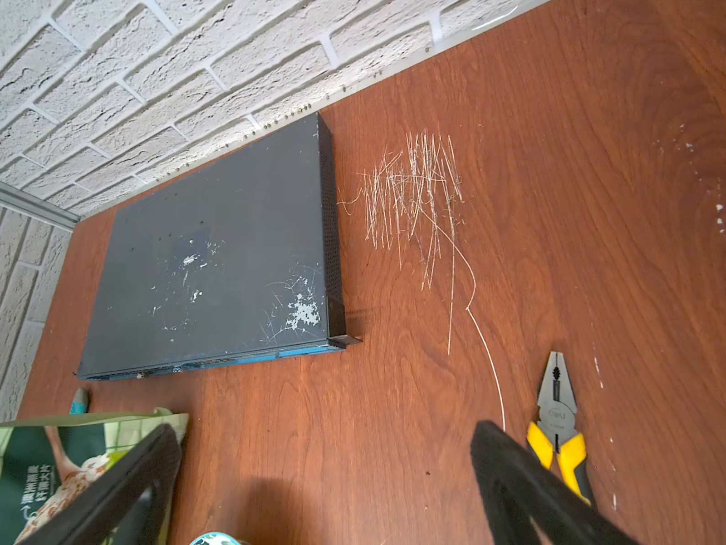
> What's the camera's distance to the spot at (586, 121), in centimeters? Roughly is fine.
33
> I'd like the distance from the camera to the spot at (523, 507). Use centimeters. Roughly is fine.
8
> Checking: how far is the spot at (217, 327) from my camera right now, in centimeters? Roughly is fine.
35
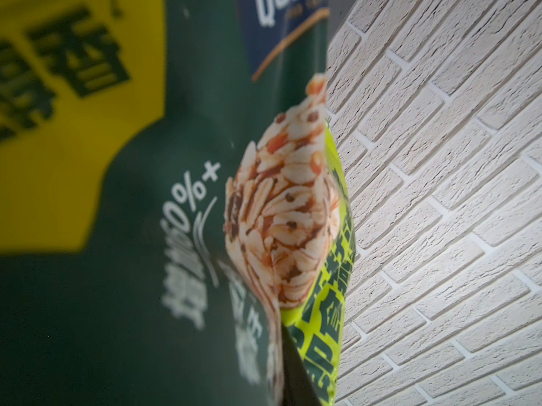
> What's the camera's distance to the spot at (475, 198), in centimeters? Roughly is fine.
48
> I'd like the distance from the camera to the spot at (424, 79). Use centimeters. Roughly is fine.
46
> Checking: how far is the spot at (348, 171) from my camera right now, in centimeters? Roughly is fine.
53
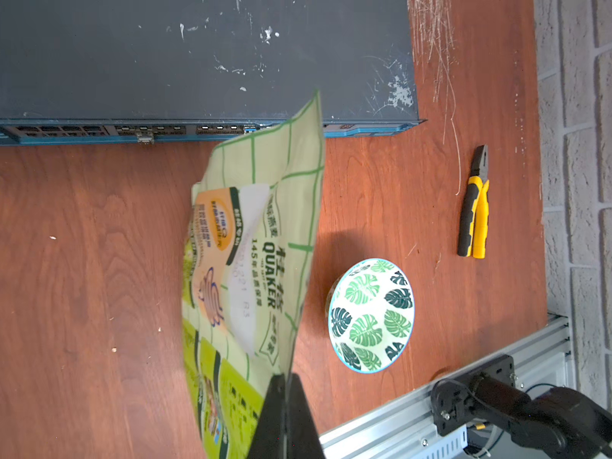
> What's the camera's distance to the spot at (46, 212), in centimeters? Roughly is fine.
21
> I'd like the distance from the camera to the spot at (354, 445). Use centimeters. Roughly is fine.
36
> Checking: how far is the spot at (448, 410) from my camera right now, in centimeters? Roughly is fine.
43
